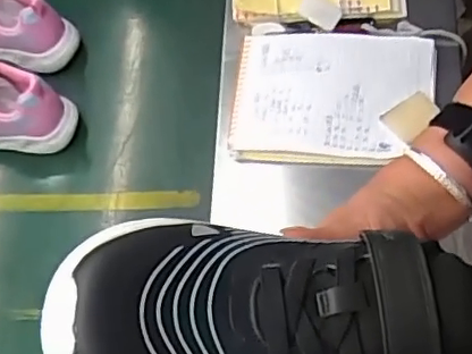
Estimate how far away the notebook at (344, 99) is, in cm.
70.0
